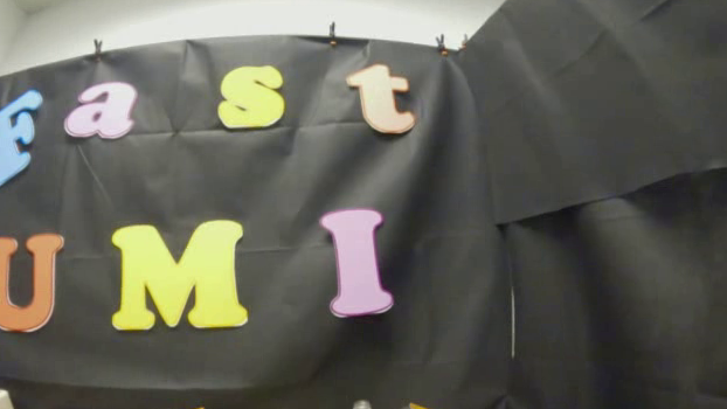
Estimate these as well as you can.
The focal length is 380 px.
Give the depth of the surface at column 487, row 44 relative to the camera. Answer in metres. 1.134
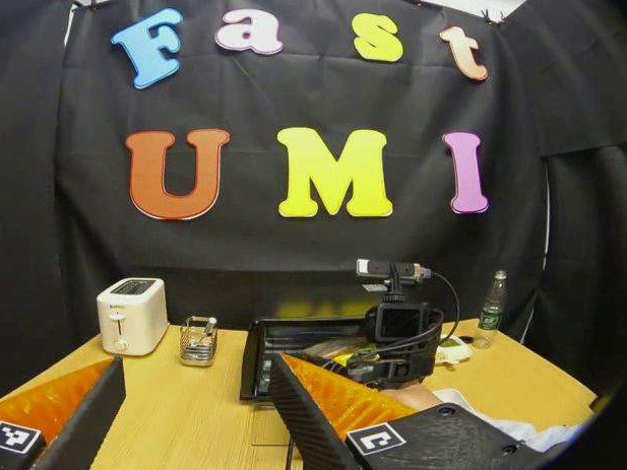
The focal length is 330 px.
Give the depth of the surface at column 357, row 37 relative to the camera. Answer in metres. 0.933
